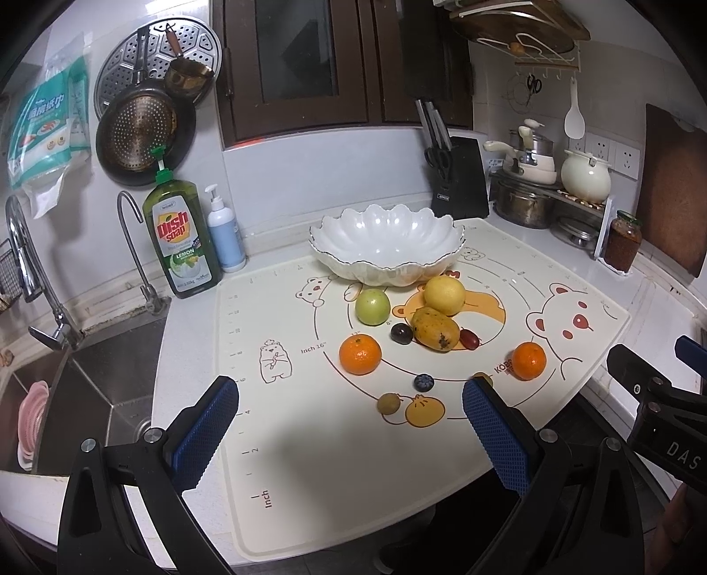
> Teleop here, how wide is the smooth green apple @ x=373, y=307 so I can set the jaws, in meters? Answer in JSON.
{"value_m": 0.048}
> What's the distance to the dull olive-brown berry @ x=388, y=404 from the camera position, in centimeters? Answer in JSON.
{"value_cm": 25.3}
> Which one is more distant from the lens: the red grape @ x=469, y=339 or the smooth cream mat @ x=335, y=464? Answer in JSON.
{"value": "red grape"}
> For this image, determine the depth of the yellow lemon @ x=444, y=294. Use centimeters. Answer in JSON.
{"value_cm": 35.0}
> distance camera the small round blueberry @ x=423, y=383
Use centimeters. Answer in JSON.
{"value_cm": 27.1}
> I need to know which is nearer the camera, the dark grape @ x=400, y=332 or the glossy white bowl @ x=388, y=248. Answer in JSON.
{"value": "dark grape"}
